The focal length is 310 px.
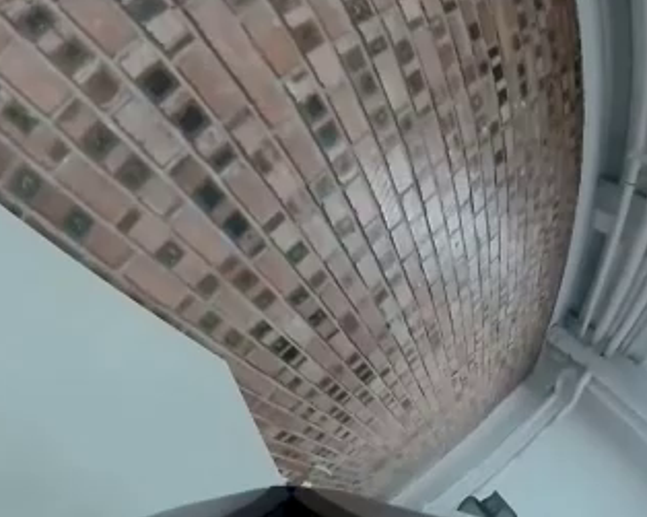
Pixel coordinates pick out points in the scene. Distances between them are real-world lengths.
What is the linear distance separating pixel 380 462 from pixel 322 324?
1.332 meters

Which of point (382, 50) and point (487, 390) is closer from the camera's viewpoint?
point (382, 50)

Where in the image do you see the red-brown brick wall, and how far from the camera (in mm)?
[246,56], 444 mm

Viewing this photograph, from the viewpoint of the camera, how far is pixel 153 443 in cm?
25.6

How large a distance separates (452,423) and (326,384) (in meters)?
1.603

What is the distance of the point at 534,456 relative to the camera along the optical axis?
2.227 m

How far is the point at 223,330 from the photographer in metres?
0.618

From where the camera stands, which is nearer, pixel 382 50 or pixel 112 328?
pixel 112 328

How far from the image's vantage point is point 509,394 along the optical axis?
263.9 centimetres

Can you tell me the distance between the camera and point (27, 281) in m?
0.267

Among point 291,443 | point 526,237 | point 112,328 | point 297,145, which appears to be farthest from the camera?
point 526,237

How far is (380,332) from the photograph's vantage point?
0.924 metres

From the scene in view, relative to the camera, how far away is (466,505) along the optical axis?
1519 millimetres

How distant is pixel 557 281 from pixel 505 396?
4.656 ft

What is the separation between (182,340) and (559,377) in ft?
10.732

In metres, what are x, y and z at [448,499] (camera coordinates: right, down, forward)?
(1.178, 2.033, 2.136)

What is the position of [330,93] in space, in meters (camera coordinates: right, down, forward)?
(0.017, -0.291, 0.542)

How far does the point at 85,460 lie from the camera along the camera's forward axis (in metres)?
0.170
